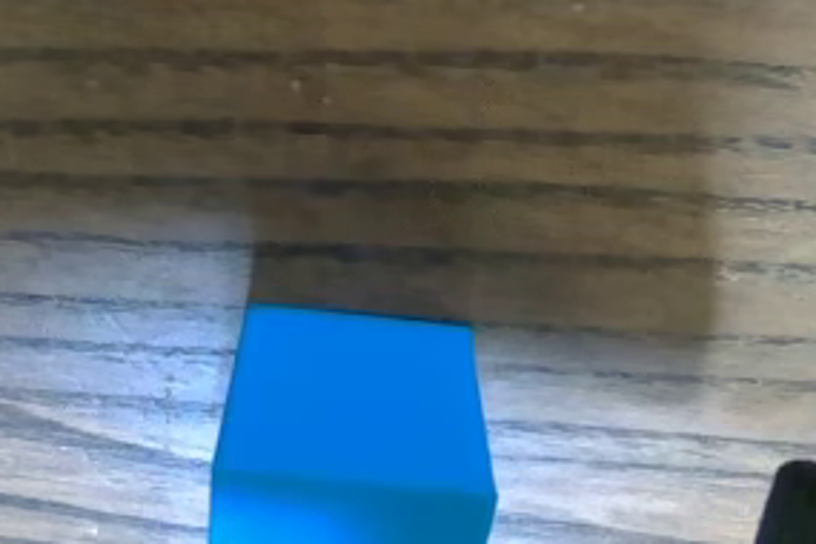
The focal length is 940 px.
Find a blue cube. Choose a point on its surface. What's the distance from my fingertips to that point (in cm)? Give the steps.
Where the fingertips would meet: pixel (325, 504), depth ~ 9.9 cm
Blue cube: pixel (350, 488), depth ~ 8.5 cm
Ahead = object depth - fingertip depth = 8.5 - 9.9 = -1.4 cm
Right of the fingertips ~ 0.2 cm
Down from the fingertips ~ -0.6 cm
Distance = sqrt(ahead**2 + right**2 + down**2) = sqrt((-1.4)**2 + 0.2**2 + (-0.6)**2) = 1.5 cm
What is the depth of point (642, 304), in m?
0.105
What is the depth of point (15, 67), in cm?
9.5
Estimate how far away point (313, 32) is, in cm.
9.3
